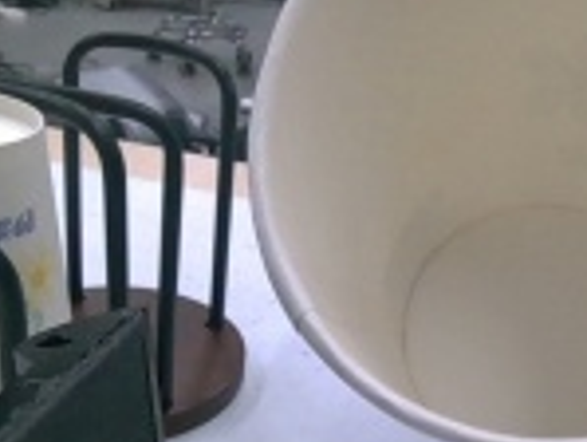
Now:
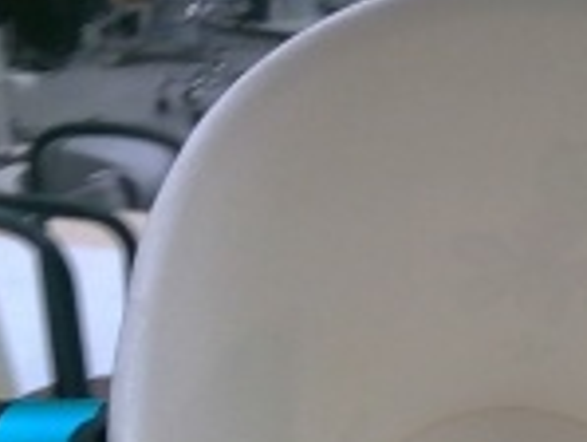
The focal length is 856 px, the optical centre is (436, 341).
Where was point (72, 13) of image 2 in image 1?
out of view
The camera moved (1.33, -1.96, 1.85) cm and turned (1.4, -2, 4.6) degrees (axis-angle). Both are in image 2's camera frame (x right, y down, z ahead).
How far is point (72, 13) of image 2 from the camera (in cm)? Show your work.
In image 1: out of view, so can't triangulate
Depth ≈ 332.4 cm
